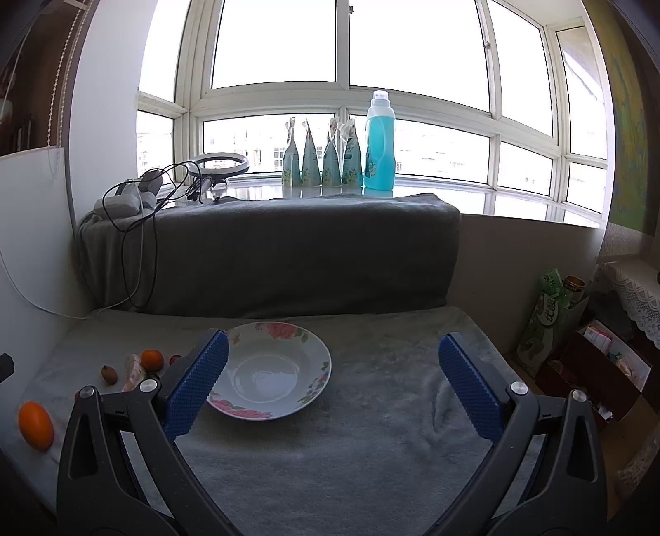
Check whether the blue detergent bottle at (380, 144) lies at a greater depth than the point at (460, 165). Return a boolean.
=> False
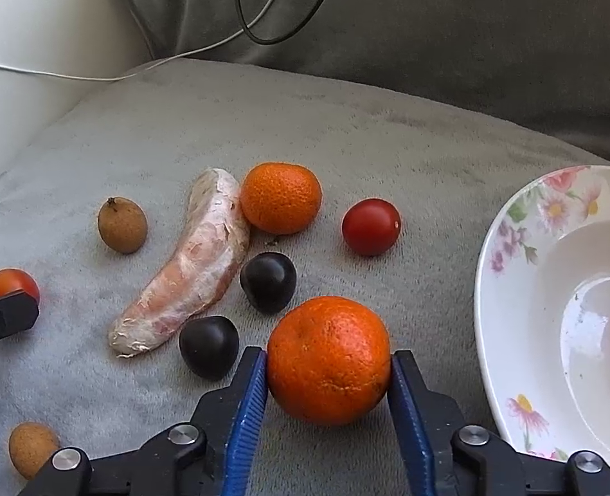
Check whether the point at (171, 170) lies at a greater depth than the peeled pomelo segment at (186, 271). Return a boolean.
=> True
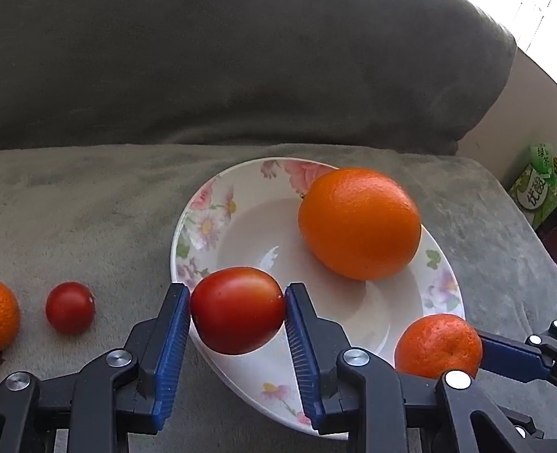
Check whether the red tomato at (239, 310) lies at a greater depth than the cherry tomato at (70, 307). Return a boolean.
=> False
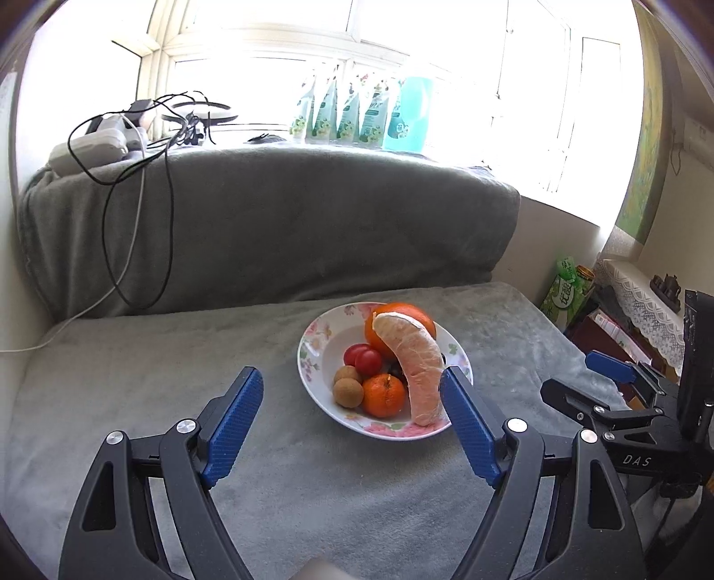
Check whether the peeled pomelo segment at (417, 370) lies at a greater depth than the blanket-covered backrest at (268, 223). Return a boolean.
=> False
